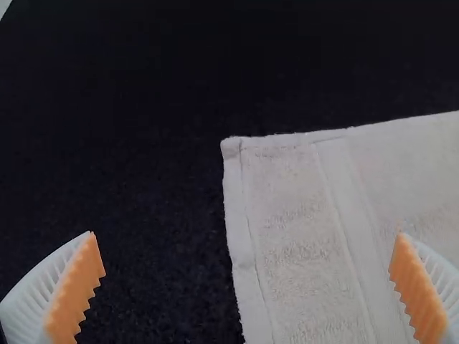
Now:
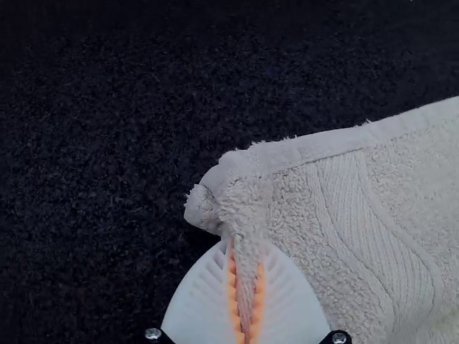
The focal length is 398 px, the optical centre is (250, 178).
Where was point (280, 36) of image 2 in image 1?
[315, 95]
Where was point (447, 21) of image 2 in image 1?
[436, 81]
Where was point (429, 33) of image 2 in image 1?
[418, 89]
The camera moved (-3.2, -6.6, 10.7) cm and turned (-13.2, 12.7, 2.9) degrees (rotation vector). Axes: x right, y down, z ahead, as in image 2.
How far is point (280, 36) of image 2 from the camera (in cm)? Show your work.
Same point in image 1: (315, 95)
Lens distortion: too large to triangulate
Depth ≈ 16.1 cm
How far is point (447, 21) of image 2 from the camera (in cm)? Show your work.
Same point in image 1: (436, 81)
Lens distortion: too large to triangulate
Depth ≈ 19.6 cm
